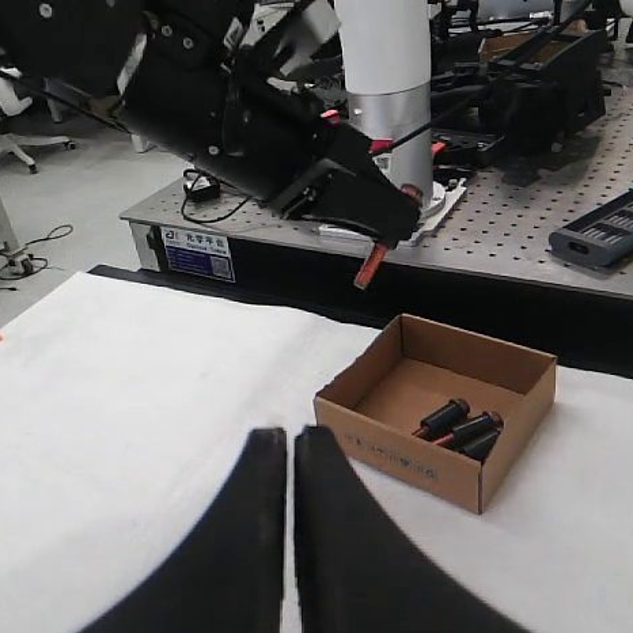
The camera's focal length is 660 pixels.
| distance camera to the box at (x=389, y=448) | 51.4 cm |
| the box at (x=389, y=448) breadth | 15.8 cm |
